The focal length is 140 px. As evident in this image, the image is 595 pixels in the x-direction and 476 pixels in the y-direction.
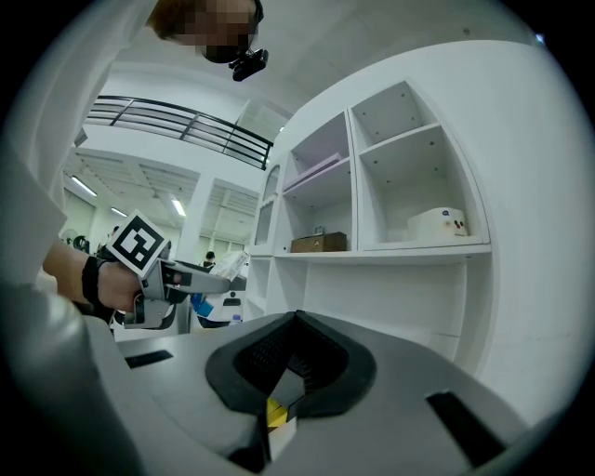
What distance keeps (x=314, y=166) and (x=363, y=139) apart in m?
0.23

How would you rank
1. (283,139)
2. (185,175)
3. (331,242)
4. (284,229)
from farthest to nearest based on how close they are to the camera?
(283,139), (185,175), (284,229), (331,242)

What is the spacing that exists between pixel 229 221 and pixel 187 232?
2.21 metres

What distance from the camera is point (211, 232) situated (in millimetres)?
4181

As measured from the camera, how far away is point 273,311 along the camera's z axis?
0.60 m

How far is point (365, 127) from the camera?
52.5cm

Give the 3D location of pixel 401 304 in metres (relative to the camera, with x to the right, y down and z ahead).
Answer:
(0.373, 0.242, 0.414)

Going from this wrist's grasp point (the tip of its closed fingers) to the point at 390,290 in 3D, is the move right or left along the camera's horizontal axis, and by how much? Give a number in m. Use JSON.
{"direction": "right", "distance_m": 0.356}

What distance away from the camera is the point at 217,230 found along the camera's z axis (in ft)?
13.64

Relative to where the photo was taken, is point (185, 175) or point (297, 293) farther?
point (185, 175)

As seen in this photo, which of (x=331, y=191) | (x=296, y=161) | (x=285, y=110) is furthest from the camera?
(x=285, y=110)

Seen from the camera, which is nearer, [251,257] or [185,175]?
[251,257]

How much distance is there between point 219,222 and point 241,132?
247.5cm

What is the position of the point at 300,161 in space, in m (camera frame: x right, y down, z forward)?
(0.014, -0.488, 0.826)

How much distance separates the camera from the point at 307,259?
0.61 m

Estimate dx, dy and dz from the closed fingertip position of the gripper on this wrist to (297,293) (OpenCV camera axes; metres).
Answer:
(0.004, 0.236, 0.594)

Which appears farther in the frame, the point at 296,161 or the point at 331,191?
the point at 296,161

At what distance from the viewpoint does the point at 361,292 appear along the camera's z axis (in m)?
0.55

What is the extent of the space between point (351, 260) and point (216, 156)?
2425mm

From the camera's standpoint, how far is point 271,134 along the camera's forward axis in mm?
3411

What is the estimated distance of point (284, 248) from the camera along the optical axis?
67.8 centimetres

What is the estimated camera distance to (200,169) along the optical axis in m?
1.68

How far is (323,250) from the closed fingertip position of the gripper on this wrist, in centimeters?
40.6

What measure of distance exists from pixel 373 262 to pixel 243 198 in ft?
8.68

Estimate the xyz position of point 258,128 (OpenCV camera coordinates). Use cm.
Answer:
(-109.2, -301.3, 321.1)

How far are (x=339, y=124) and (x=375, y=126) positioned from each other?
0.17 metres

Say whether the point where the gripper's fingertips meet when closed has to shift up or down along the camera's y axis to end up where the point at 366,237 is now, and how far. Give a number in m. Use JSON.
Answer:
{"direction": "up", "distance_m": 0.054}
